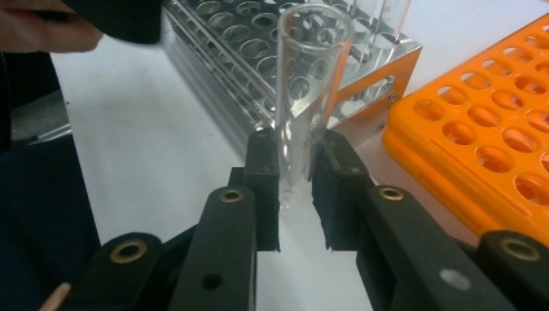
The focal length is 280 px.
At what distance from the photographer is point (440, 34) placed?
295mm

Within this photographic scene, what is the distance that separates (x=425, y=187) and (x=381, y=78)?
0.078m

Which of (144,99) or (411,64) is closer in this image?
(411,64)

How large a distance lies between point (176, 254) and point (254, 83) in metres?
0.124

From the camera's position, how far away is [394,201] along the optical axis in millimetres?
70

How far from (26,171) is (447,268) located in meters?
0.371

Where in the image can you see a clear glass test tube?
(310, 91)

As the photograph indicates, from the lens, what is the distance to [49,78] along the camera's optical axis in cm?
115.9

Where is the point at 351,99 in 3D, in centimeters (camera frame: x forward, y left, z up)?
(18.3, -5.0, 3.6)

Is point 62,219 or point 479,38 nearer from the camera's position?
point 62,219

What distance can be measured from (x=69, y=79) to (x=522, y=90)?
40.4 centimetres

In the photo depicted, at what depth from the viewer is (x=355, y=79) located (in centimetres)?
16.0

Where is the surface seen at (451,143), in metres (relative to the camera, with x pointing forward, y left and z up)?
(0.159, -0.101, 0.007)

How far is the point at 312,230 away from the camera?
187 mm

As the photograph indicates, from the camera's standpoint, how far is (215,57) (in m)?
0.227

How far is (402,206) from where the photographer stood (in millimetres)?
68

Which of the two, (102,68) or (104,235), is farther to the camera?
(102,68)

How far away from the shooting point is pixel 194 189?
21.2cm
